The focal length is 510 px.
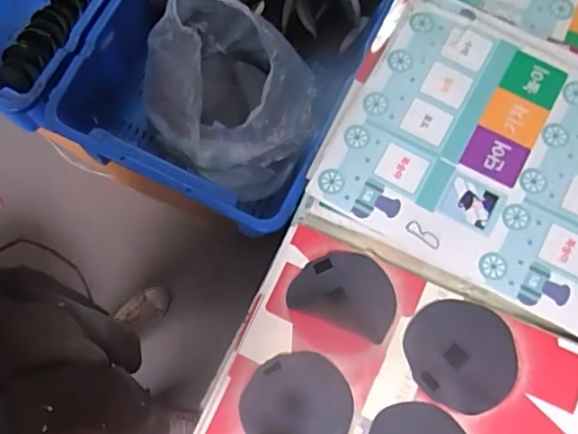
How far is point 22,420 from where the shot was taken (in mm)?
384

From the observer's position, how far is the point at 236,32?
0.94m

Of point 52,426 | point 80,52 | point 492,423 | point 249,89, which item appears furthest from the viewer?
point 249,89

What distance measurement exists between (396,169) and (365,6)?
45.3 cm

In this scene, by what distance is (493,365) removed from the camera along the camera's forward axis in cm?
74.1

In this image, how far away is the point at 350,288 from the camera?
2.476ft

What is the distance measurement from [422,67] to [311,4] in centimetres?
27.9

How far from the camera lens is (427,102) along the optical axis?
2.820 feet

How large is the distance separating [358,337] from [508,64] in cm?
50.8

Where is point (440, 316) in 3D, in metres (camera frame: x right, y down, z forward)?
(0.212, 0.144, 0.758)

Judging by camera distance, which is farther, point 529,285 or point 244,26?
point 244,26

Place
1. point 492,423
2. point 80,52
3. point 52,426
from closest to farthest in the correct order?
point 52,426
point 492,423
point 80,52

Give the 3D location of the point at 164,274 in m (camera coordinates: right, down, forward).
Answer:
(-0.409, 0.187, 1.616)

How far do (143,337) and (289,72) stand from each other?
96.6 centimetres

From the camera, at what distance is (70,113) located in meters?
1.00

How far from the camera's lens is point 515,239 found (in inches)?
31.49

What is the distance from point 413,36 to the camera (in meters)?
0.89

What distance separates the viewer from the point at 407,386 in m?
0.72

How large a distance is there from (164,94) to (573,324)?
73.7 centimetres

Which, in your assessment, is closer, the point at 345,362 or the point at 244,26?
the point at 345,362

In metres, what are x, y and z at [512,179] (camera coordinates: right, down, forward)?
(0.333, -0.054, 0.834)

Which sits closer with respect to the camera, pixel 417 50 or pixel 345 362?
pixel 345 362

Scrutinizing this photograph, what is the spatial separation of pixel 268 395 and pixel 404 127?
1.511 feet
